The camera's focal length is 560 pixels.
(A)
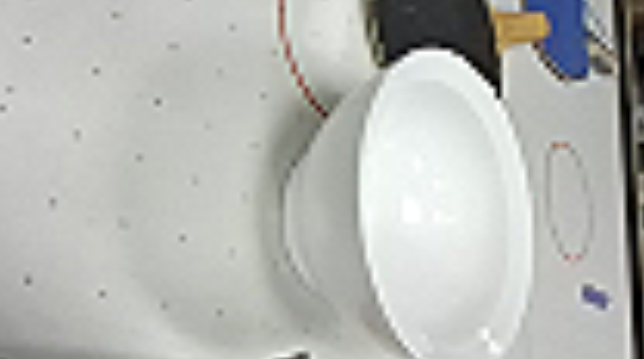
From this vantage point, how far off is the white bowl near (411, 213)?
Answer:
31.1 cm, roughly.
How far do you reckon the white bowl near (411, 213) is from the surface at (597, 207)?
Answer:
Close to 40.6 cm.
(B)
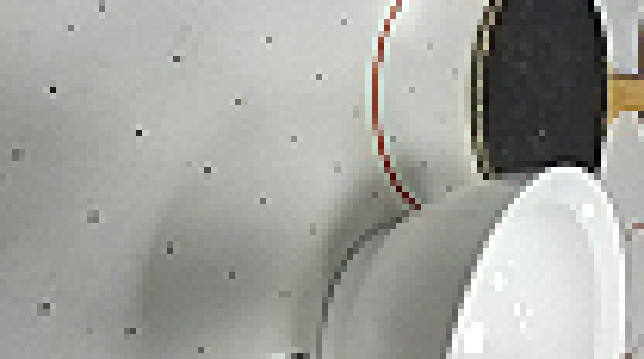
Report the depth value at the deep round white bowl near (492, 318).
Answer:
25.6 cm from the camera.
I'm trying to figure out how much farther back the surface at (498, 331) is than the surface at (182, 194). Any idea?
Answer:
About 7.4 cm further away.
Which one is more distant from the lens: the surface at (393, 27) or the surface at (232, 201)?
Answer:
Looks like the surface at (393, 27).
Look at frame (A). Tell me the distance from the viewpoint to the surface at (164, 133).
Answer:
24.1 cm, roughly.
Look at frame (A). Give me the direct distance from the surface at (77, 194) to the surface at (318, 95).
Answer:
Best guess: 13.7 cm.
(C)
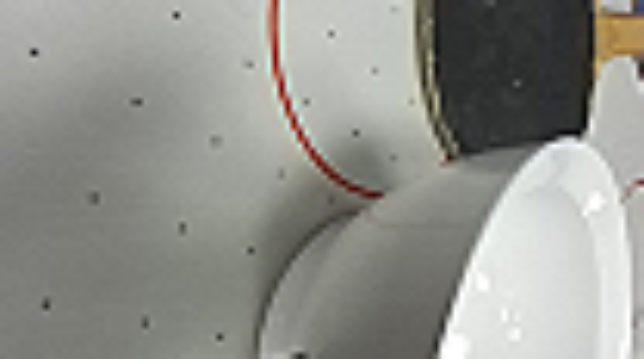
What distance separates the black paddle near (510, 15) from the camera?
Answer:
The depth is 25.3 cm.
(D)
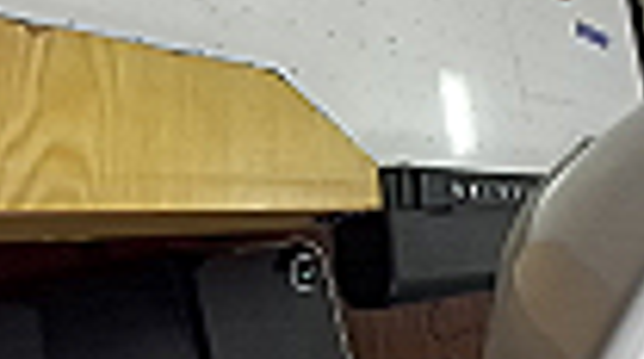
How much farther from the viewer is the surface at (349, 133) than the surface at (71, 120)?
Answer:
The surface at (349, 133) is farther by 10.2 cm.
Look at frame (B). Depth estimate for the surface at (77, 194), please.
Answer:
16.2 cm.
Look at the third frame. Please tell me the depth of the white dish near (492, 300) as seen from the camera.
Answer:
About 19.9 cm.
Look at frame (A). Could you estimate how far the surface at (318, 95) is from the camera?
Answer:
Looks like 30.8 cm.
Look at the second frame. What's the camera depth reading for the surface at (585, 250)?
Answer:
It's 23.1 cm away.
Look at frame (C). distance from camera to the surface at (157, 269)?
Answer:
Approximately 15.9 cm.
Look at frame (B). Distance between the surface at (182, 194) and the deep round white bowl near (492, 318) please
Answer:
roughly 15.4 cm
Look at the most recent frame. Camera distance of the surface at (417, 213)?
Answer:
Roughly 30.2 cm.
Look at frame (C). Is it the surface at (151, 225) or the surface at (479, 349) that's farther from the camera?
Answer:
That's the surface at (479, 349).
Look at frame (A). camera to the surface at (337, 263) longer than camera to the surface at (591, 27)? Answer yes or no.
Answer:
no
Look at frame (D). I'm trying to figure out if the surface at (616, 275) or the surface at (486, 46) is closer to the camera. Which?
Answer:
Pretty sure it's the surface at (616, 275).
